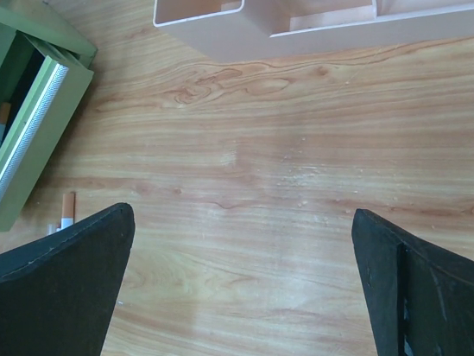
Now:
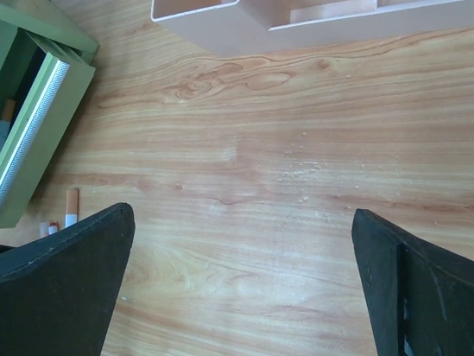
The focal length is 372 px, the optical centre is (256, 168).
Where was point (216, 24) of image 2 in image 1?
[218, 30]
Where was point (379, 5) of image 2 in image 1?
[378, 14]
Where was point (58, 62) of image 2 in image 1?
[57, 65]
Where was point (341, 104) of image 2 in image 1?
[340, 110]
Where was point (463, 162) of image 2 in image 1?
[459, 168]
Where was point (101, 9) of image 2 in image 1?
[99, 14]
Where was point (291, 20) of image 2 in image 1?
[291, 27]
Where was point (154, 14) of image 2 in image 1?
[157, 19]
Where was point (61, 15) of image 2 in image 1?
[59, 18]
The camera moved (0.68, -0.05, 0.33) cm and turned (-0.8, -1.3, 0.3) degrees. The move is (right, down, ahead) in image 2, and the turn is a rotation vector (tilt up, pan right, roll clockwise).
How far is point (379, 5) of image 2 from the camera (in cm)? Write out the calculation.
Same point in image 1: (378, 14)
Lens distortion: small
Corrected for the turn = (378, 14) rotated by (0.8, 1.3, -0.3) degrees = (387, 6)
Parallax in x = 387 - 379 = 8 px, too small to triangulate
Depth by eye ≈ 25.4 cm
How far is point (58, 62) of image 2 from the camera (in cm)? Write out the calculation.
Same point in image 1: (57, 65)
Lens distortion: small
Corrected for the turn = (57, 65) rotated by (0.8, 1.3, -0.3) degrees = (66, 62)
Parallax in x = 66 - 58 = 8 px, too small to triangulate
Depth by eye ≈ 37.4 cm
